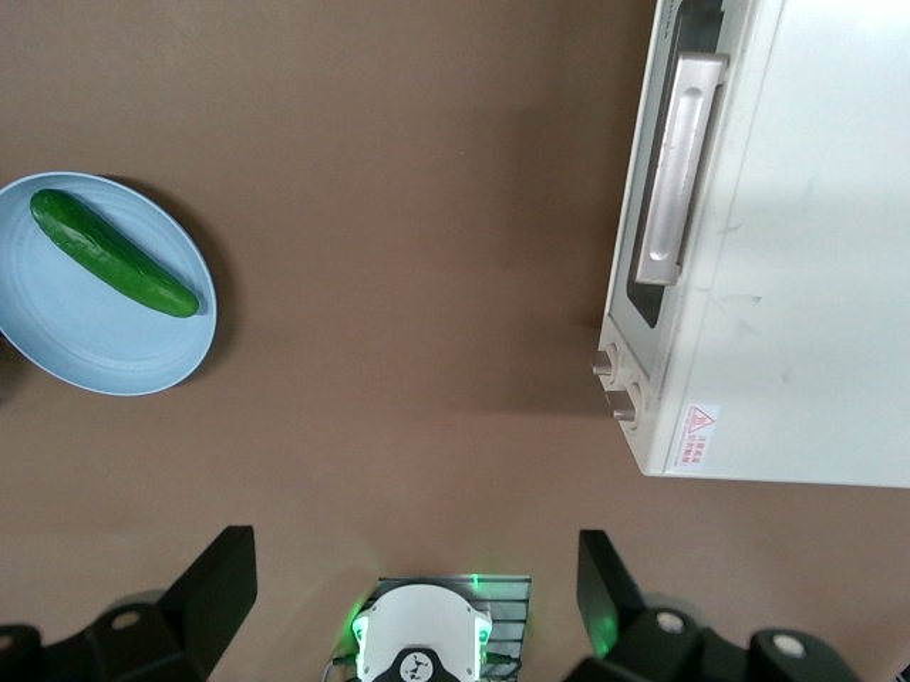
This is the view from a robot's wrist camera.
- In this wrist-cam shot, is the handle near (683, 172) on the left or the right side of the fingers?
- right
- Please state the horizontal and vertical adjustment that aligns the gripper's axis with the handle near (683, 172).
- 5.5 inches right / 5.1 inches up
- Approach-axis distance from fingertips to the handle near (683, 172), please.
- 7.3 inches
